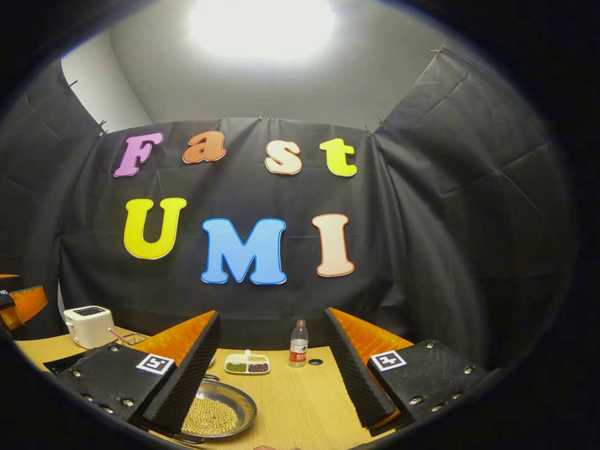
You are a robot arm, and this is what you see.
Q1. Looking at this photo, what's the depth of pixel [127, 305]?
A1. 0.608 meters

Q2. Camera distance of pixel [261, 303]?
A2. 0.747 meters

Q3. Distance of pixel [427, 184] from camera < 0.33 meters? (Y/N)
A3. N

